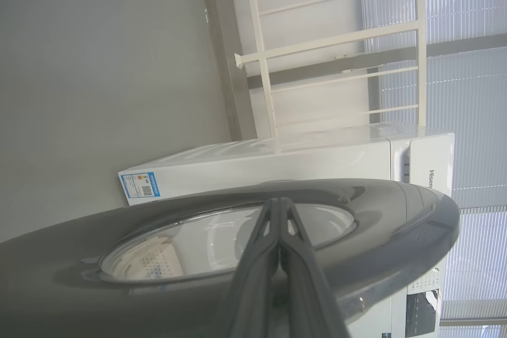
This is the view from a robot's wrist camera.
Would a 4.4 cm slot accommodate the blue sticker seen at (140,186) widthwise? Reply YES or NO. NO
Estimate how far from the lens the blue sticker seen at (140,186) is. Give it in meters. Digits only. 0.610
